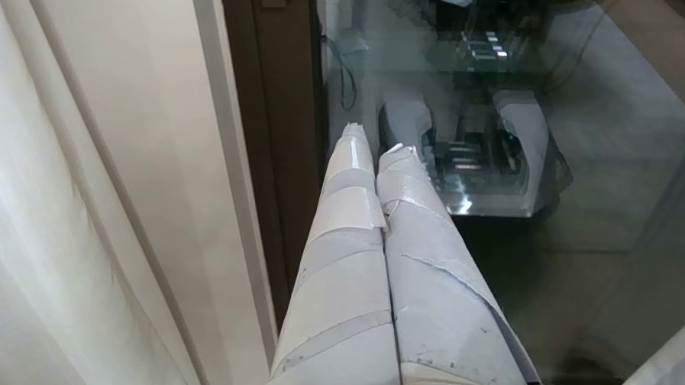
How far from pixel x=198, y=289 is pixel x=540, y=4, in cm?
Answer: 60.8 cm
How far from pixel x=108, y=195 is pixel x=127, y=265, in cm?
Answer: 10.6 cm
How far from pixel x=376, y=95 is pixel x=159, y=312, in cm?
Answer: 42.6 cm
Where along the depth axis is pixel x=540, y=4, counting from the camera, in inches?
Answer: 21.8 in
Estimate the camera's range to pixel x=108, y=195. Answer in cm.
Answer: 54.3 cm
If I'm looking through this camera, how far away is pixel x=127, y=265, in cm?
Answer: 60.2 cm
